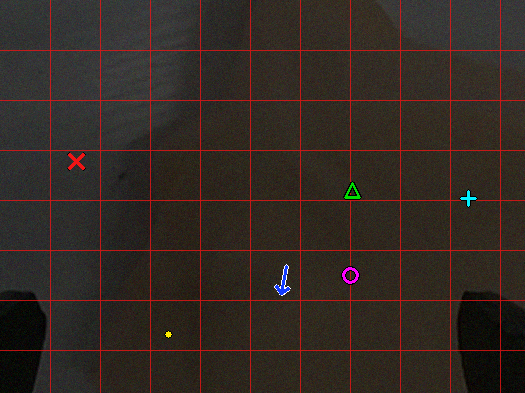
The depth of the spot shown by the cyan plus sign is twenty-two centimetres.
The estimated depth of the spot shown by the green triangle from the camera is twenty-two centimetres.
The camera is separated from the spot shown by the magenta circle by twenty-two centimetres.
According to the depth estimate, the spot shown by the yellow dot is twenty-two centimetres from the camera.
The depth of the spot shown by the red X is twenty-one centimetres.
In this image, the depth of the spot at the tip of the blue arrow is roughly twenty-two centimetres.
